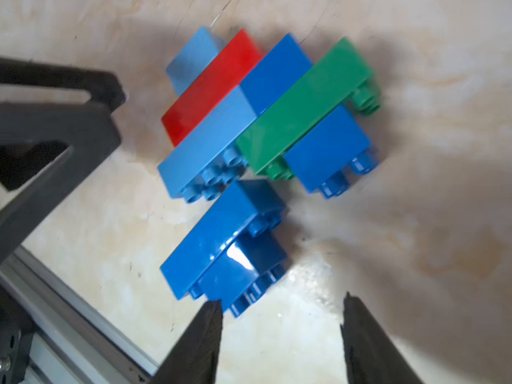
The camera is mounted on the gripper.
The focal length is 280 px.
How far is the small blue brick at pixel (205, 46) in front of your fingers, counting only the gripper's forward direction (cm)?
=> I'd say 9.4 cm.
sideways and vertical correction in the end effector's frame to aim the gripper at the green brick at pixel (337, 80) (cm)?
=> The gripper should go 2.4 cm to the right and 6.5 cm up.
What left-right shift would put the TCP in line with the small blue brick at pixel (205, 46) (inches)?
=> About 1.6 in to the left.
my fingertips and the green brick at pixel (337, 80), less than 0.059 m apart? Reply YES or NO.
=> NO
